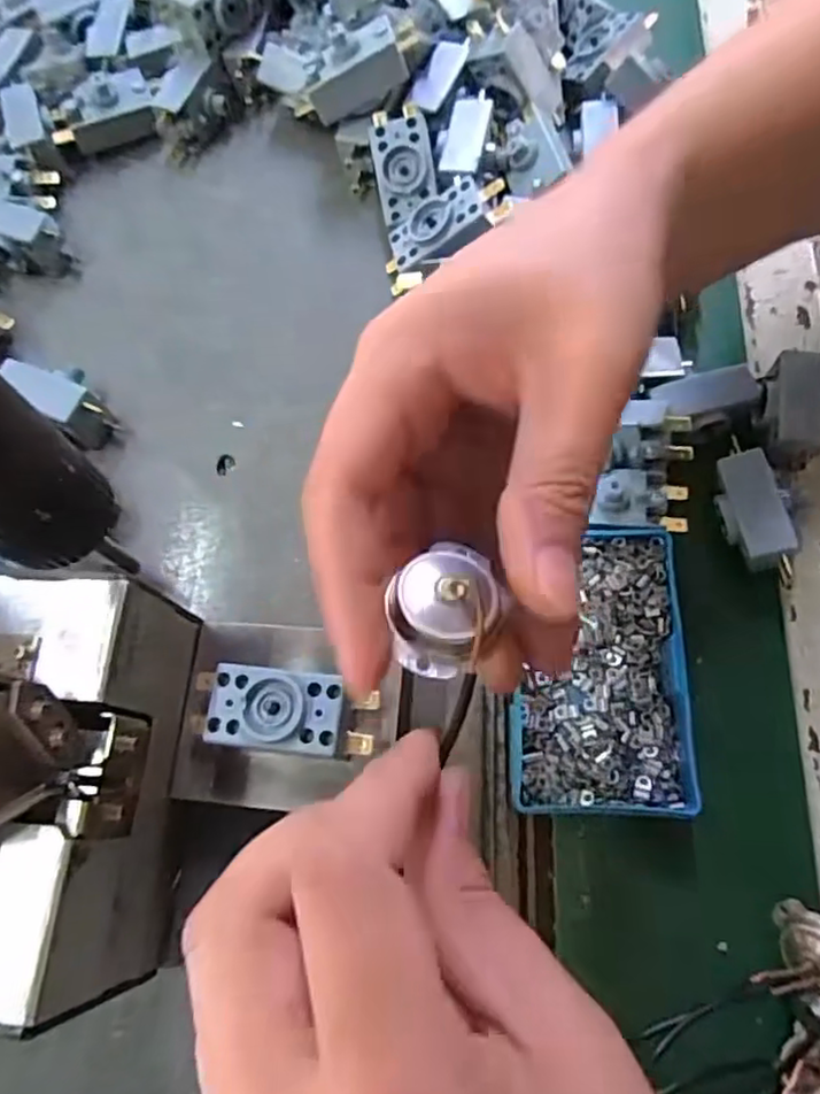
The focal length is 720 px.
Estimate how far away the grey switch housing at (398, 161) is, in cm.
34.5
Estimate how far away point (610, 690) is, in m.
0.289
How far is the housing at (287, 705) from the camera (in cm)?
25.5
